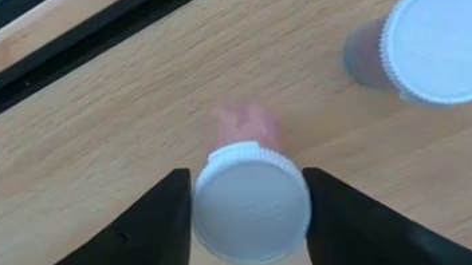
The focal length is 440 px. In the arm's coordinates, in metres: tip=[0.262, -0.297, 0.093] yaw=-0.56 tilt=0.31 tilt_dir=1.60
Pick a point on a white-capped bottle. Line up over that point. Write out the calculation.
White-capped bottle: pixel (250, 202)
Going straight down, the gripper lands at: (257, 191)
Offset right in the picture ≈ 0.000 m
Offset up in the picture ≈ 0.002 m
Picture right, in the arm's axes = (cos(yaw), sin(yaw)) = (cos(-0.56), sin(-0.56)) = (0.847, -0.531)
Picture up, in the arm's axes = (-sin(yaw), cos(yaw)) = (0.531, 0.847)
Move = offset right × picture right + offset up × picture up = 0.000 × (0.847, -0.531) + 0.002 × (0.531, 0.847) = (0.001, 0.002) m
Target = tip + move = (0.262, -0.297) + (0.001, 0.002) = (0.263, -0.295) m
Distance to move = √(0.001² + 0.002²) = 0.002 m
Lined up to begin with (within 0.02 m)? 0.002 < 0.02, so yes
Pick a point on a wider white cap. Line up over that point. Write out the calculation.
Wider white cap: pixel (451, 39)
Going straight down, the gripper lands at: (257, 191)
Offset right in the picture ≈ 0.040 m
Offset up in the picture ≈ 0.037 m
Picture right, in the arm's axes = (cos(yaw), sin(yaw)) = (cos(-0.56), sin(-0.56)) = (0.847, -0.531)
Picture up, in the arm's axes = (-sin(yaw), cos(yaw)) = (0.531, 0.847)
Move = offset right × picture right + offset up × picture up = 0.040 × (0.847, -0.531) + 0.037 × (0.531, 0.847) = (0.054, 0.010) m
Target = tip + move = (0.262, -0.297) + (0.054, 0.010) = (0.316, -0.287) m
Distance to move = √(0.054² + 0.010²) = 0.055 m
Lined up to begin with (within 0.02 m)? 0.055 ≥ 0.02, so no
